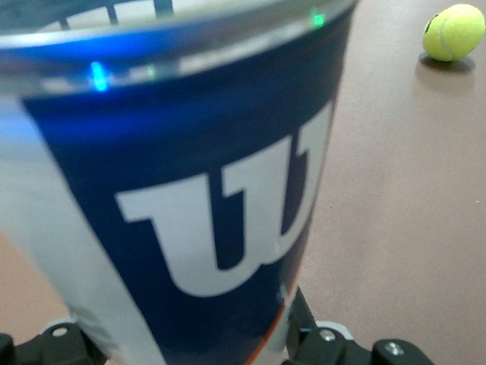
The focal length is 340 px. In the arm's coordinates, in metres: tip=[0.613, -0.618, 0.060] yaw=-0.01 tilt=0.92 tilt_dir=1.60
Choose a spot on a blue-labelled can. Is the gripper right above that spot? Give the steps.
Blue-labelled can: pixel (138, 116)
Where the gripper would land: (213, 357)
Gap right in the picture ≈ 0.005 m, ignoring height (the point only appears left of the landing spot because of the viewpoint)
Gap up in the picture ≈ -0.036 m, ignoring height (the point only appears above the landing spot because of the viewpoint)
Picture right, in the arm's axes = (cos(yaw), sin(yaw)) = (cos(-0.01), sin(-0.01)) = (1.000, -0.010)
Picture up, in the arm's axes = (-sin(yaw), cos(yaw)) = (0.010, 1.000)
Move = gap right × picture right + gap up × picture up = 0.005 × (1.000, -0.010) + (-0.036) × (0.010, 1.000) = (0.005, -0.036) m
Target = tip + move = (0.613, -0.618) + (0.005, -0.036) = (0.618, -0.654) m
Length of the move = √(0.005² + (-0.036)²) = 0.036 m
Lined up (within 0.02 m)? 0.036 ≥ 0.02, so no
